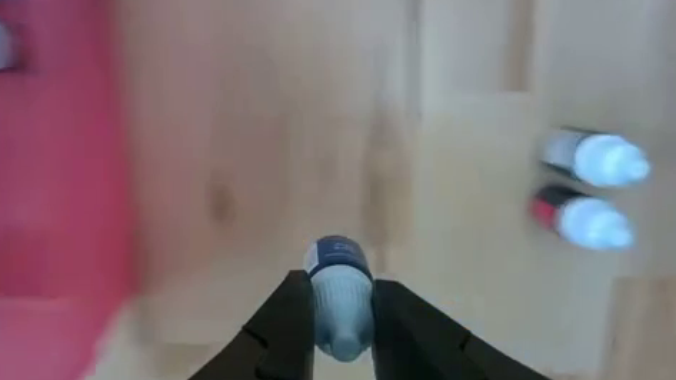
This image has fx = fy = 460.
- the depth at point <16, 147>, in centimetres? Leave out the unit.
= 19.1
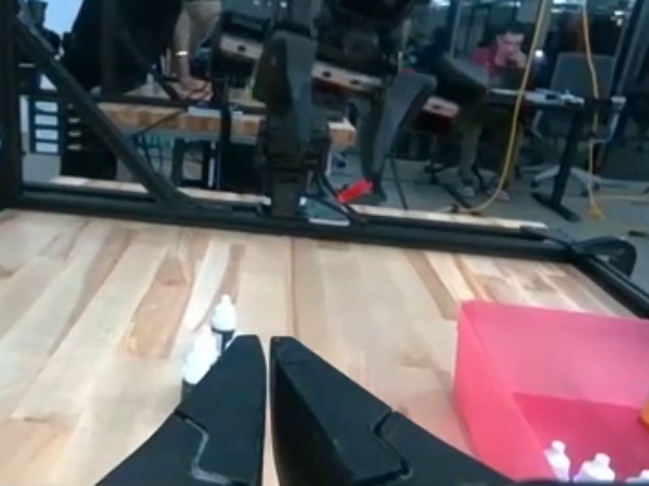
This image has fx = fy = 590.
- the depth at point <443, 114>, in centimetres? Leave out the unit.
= 43.6
